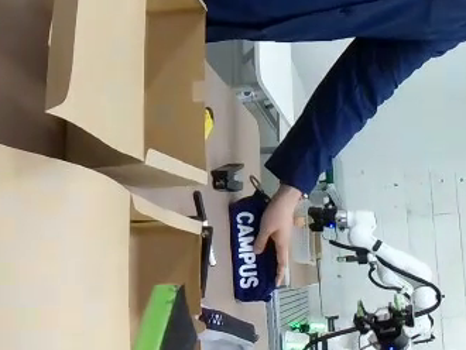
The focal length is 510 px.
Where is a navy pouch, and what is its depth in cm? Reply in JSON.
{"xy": [254, 270], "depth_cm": 99.4}
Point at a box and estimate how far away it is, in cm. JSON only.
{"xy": [52, 256], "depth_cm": 30.0}
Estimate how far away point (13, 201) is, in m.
0.273
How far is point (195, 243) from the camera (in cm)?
59.0
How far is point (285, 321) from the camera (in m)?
2.211
